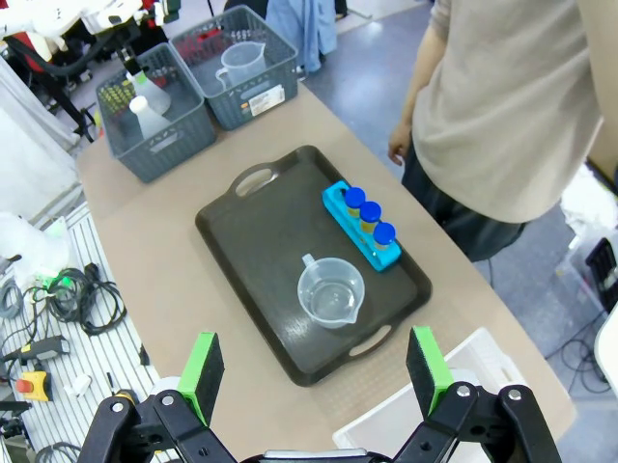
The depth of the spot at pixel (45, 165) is 1.555m.
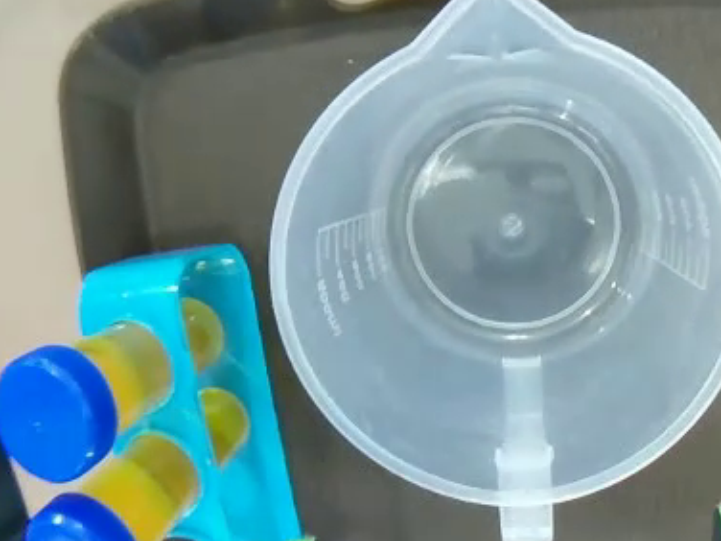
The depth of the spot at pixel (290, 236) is 0.132m.
